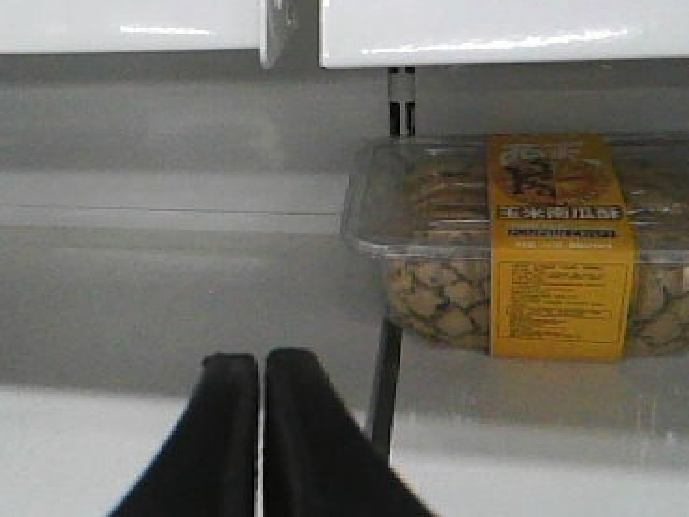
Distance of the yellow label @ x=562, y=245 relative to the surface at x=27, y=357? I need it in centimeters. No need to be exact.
34 centimeters
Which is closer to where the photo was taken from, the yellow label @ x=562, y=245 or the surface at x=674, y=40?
the surface at x=674, y=40
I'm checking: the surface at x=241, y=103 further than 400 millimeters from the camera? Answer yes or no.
yes
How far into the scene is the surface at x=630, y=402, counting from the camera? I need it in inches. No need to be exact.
21 inches
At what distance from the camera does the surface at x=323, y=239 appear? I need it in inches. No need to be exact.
27 inches
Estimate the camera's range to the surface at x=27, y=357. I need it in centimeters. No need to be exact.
59 centimeters
